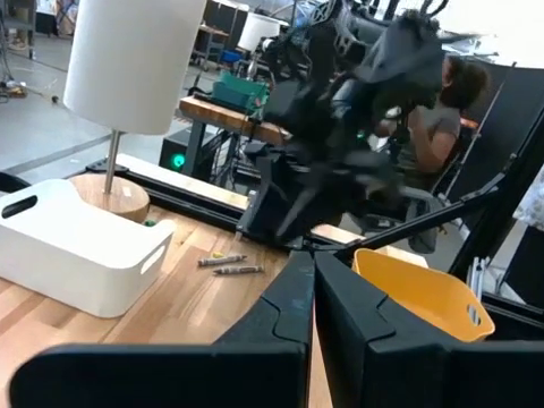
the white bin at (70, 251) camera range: 0.397 m
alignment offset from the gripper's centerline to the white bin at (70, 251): Left: 0.240 m / down: 0.125 m
